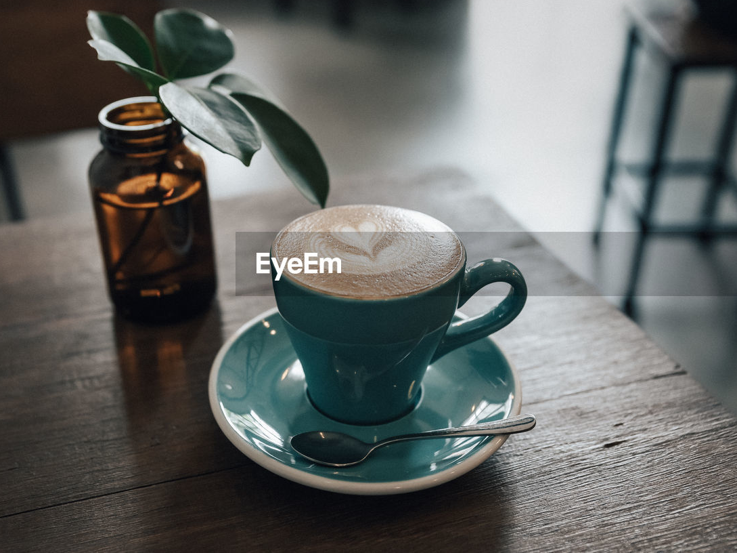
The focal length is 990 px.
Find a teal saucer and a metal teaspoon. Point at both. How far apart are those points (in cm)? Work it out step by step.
Teal saucer: pixel (398, 468), depth ≈ 44.1 cm
Metal teaspoon: pixel (361, 451), depth ≈ 44.6 cm
Offset in the image plane ≈ 1.8 cm
Depth offset = 44.6 - 44.1 = 0.5 cm
Total distance = √(offset in the image plane² + depth offset²) = √(1.8² + 0.5²) = 1.9 cm
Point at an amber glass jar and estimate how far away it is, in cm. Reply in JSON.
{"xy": [151, 215], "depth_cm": 54.2}
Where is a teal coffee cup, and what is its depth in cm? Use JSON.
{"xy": [380, 304], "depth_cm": 42.4}
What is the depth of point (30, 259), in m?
0.64
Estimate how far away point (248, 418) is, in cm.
46.6
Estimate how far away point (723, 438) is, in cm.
47.7
